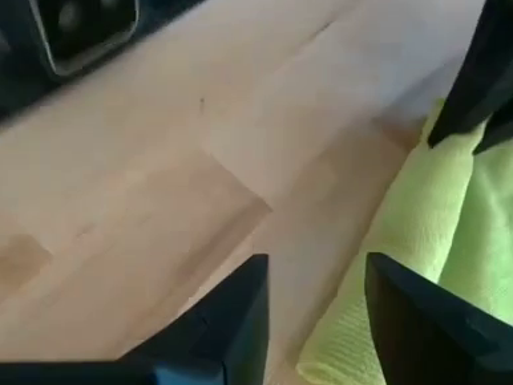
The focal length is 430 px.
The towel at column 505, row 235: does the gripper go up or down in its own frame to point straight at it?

down

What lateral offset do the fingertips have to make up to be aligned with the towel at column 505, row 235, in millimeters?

95 millimeters right

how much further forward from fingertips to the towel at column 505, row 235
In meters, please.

0.084 meters

